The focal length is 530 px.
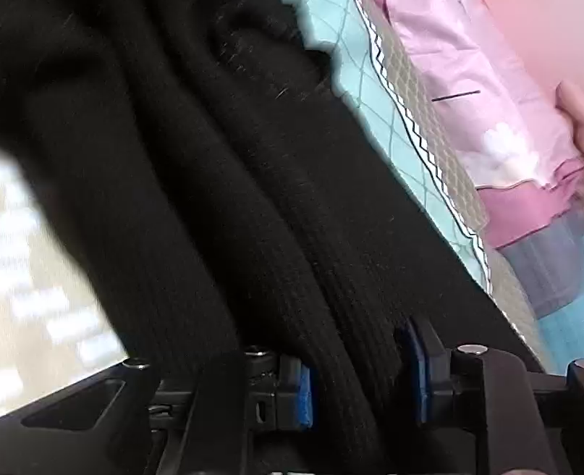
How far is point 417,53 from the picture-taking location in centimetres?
73.8

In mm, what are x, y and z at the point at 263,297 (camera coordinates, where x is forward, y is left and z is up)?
(127, 7, -14)

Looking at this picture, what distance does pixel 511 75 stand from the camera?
0.858 m

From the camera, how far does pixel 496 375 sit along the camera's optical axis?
85mm

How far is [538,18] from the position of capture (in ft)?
4.051

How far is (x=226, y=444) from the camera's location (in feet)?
0.228

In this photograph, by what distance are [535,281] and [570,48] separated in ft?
2.666

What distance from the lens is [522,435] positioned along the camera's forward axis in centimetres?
6.6

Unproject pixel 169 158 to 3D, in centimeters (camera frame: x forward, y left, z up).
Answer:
(13.7, 3.2, 2.0)

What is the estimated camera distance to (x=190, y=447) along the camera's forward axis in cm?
6.9

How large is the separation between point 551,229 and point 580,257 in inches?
4.39

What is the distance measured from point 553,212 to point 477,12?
0.412 metres

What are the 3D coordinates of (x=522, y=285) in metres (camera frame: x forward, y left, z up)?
(0.742, -0.336, -0.074)

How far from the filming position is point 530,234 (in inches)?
28.62

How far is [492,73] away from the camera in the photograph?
2.468ft

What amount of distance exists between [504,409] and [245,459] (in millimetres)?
38
